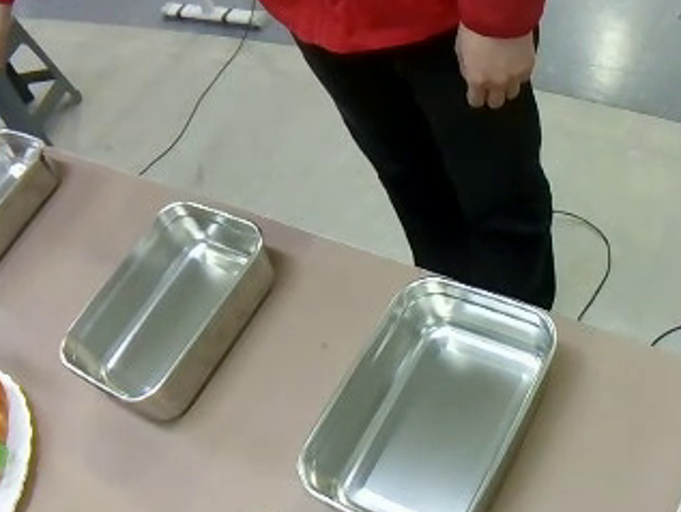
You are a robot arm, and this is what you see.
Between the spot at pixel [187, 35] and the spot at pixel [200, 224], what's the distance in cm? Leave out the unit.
226.2

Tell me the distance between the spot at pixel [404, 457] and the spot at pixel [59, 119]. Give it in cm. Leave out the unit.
249.6

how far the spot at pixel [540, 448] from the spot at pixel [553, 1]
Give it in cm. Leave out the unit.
203.8

